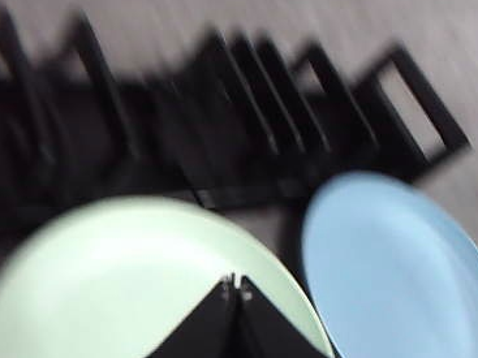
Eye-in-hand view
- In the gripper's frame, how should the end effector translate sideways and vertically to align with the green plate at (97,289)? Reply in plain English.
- To center the green plate at (97,289) on the tool axis, the gripper moves 7.8 centimeters left and 10.3 centimeters down.
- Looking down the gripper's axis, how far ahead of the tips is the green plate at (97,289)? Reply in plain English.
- In the gripper's forward direction, the gap from the tips to the green plate at (97,289) measures 18.1 centimeters.
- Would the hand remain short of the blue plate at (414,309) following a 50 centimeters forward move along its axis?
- No.
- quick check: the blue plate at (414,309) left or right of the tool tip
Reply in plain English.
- With respect to the fingers, the blue plate at (414,309) is located on the right.
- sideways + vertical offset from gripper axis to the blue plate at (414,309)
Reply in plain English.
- The alignment correction needed for the blue plate at (414,309) in the end effector's frame is 13.5 centimeters right and 18.0 centimeters down.
